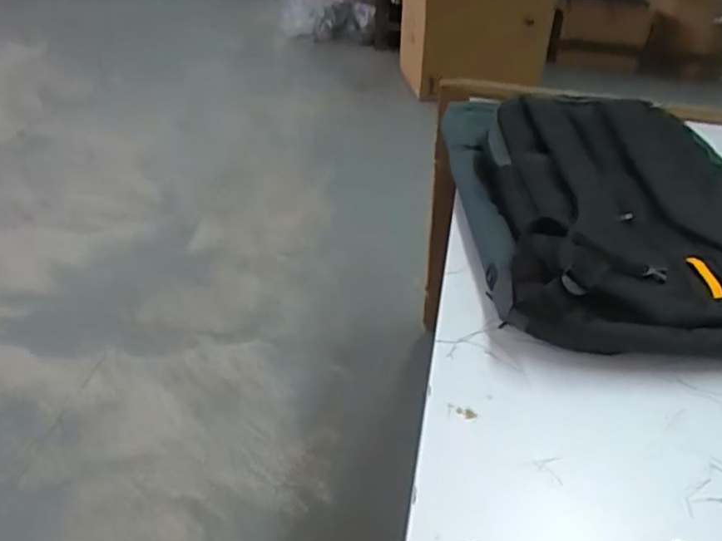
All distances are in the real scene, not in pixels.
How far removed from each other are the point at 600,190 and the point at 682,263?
13.5 centimetres

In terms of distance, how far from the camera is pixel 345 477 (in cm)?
147.1

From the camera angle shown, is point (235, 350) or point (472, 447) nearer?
point (472, 447)

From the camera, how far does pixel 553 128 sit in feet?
2.819

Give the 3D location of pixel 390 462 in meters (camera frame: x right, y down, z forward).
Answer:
(0.070, 0.446, 1.486)

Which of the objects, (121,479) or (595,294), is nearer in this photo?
(595,294)

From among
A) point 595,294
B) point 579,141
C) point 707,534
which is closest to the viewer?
point 707,534

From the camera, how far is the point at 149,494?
144.0 centimetres

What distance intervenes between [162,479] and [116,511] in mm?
125

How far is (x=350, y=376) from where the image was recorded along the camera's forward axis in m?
1.758

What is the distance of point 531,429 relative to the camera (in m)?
0.562

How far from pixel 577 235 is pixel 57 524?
1374 mm

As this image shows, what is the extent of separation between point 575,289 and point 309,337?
1365 mm

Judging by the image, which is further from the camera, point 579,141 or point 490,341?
point 579,141

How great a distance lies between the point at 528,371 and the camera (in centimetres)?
62.2

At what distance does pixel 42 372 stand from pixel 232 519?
739 millimetres

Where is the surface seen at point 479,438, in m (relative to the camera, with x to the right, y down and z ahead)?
(0.104, 0.147, 0.557)

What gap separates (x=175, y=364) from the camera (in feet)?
6.145

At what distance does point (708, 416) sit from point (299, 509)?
102.7 cm

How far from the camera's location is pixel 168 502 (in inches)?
55.72

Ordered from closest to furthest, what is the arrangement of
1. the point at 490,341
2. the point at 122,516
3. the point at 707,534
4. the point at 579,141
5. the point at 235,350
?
the point at 707,534 < the point at 490,341 < the point at 579,141 < the point at 122,516 < the point at 235,350

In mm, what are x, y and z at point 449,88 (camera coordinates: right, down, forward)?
(156, -317, 1113)

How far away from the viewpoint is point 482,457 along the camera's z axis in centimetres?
53.9
